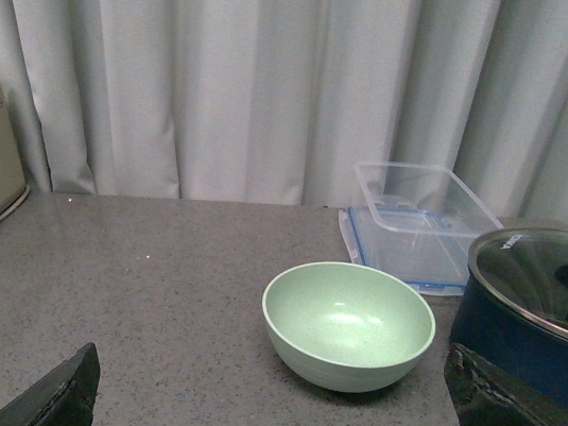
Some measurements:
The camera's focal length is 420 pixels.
Q1. Euclidean distance, fingertips → the green bowl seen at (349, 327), in centimetres?
A1. 31.7 cm

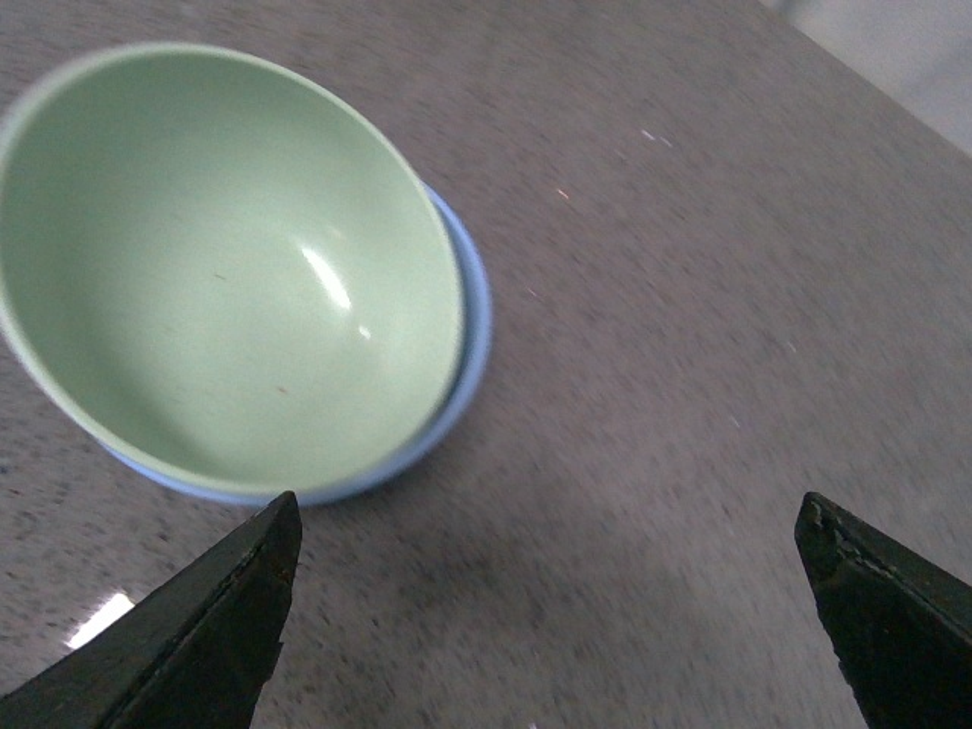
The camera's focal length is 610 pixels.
Q2. Euclidean distance, fingertips → the blue bowl seen at (477, 299), in centimetres?
A2. 12.9 cm

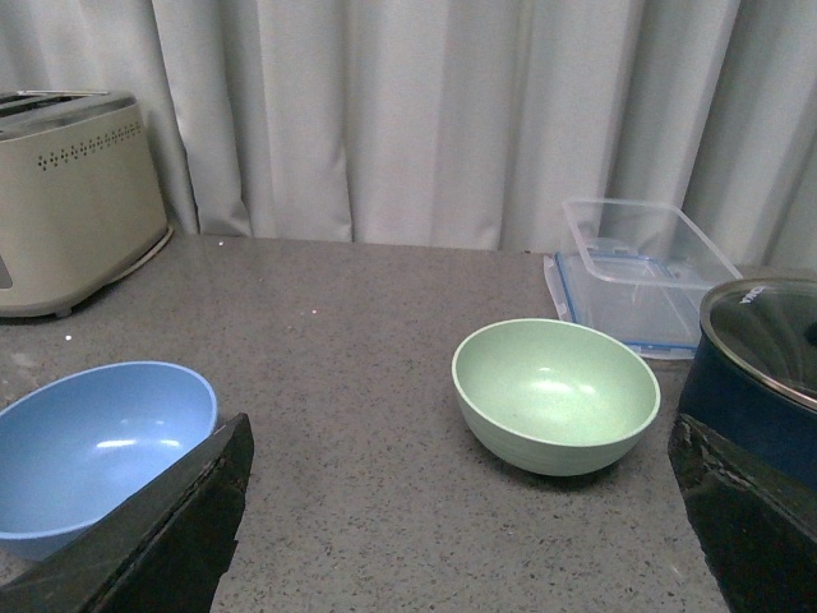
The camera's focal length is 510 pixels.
Q3. Euclidean distance, fingertips → the pot lid, in centimetres?
A3. 35.8 cm

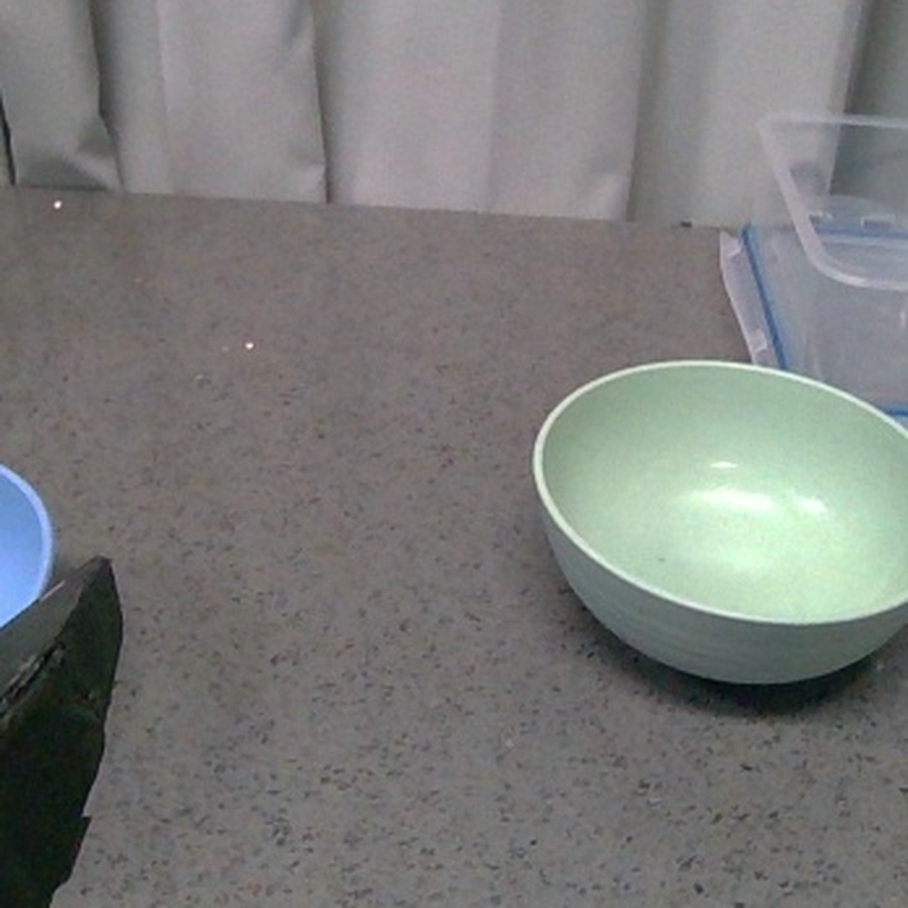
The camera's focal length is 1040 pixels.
Q4. Euclidean distance, fingertips → the green bowl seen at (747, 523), in centimetres?
A4. 31.6 cm

